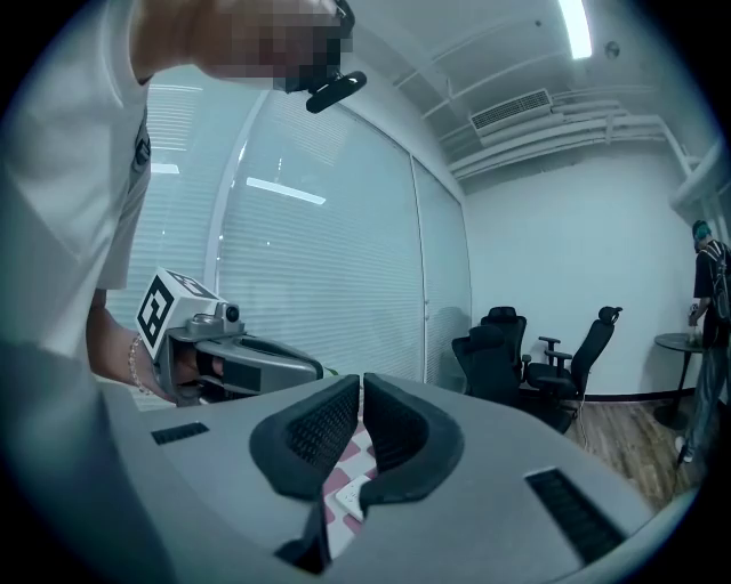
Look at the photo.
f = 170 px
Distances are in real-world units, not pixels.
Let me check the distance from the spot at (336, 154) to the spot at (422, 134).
147.3 cm
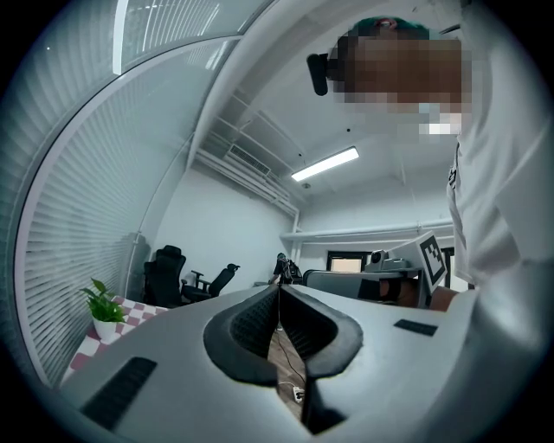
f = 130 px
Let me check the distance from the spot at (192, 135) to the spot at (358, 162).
294.4 cm
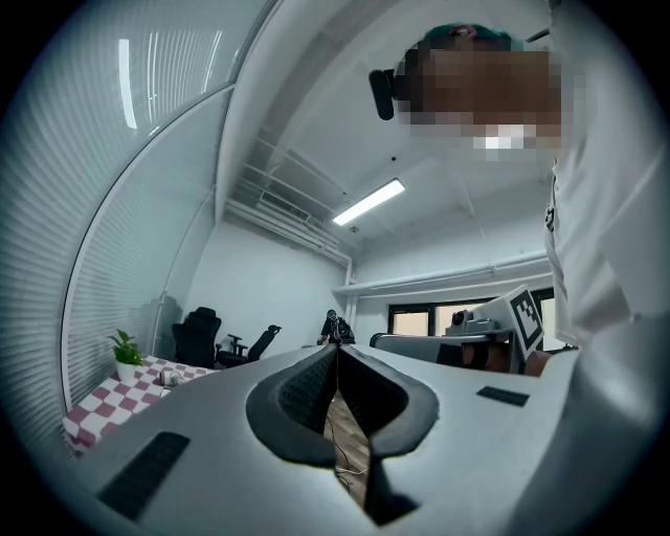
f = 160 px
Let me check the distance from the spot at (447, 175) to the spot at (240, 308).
406.4 cm
